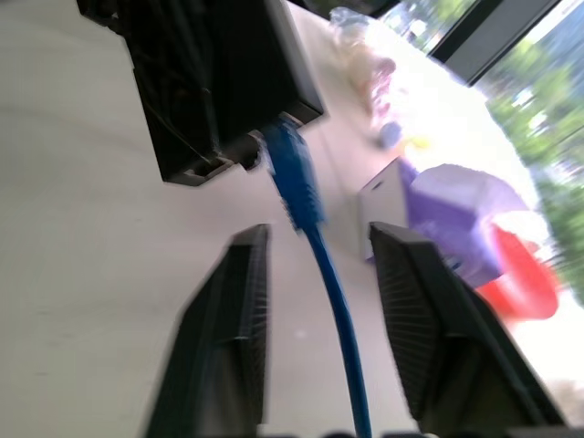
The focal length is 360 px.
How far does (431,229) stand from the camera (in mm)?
283

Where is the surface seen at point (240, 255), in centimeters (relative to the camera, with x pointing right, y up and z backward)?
(-1.0, -0.8, -8.0)

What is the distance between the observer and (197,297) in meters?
0.069

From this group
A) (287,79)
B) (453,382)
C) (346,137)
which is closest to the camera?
(453,382)

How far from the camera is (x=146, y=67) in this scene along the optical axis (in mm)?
99

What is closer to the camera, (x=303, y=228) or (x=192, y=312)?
(x=192, y=312)

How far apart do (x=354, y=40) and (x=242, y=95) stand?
0.486 meters

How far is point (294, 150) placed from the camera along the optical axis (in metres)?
0.095

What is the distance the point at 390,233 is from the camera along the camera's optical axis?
0.286 ft

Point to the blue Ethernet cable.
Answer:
[315,228]

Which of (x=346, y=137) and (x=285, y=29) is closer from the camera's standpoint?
(x=285, y=29)

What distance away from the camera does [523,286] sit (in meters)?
0.433

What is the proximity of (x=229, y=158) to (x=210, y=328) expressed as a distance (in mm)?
54

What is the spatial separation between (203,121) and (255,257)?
4.1 centimetres

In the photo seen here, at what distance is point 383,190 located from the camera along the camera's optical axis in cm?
31.5

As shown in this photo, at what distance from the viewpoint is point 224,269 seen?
75 mm

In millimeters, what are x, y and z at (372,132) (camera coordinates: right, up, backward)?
(106, 107, -447)

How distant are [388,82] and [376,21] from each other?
6.10 inches
